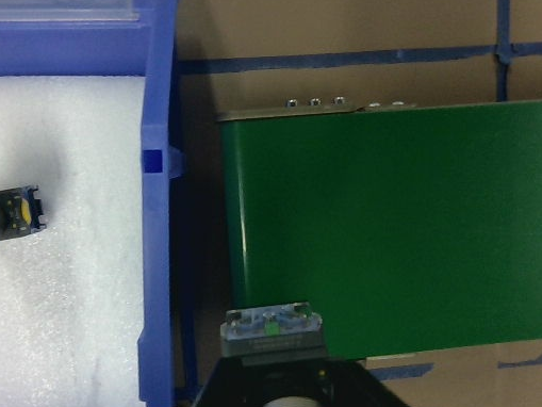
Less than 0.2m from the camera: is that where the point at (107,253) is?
no

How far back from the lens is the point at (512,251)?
0.311m

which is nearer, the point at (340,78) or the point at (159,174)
the point at (159,174)

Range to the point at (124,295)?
0.323m

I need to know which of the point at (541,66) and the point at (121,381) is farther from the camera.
the point at (541,66)

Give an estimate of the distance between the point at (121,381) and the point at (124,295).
0.059m

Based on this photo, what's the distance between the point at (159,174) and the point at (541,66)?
0.315m

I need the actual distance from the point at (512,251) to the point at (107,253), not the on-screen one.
0.257m

